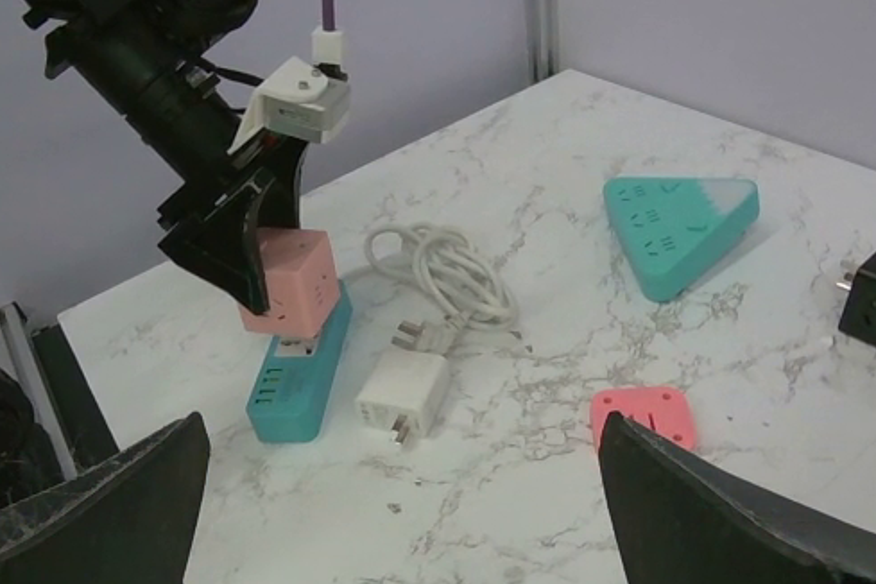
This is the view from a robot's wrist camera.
Q: The pink square adapter at (303, 291) sideways from the fingers: how far? In centimetres, please. Roughly is fine. Number only. Count right as positive.
A: -7
Q: Along the approach axis only, how far from the fingertips to the pink square adapter at (303, 291)? In centimetres, please. Roughly is fine. Number only.
A: 26
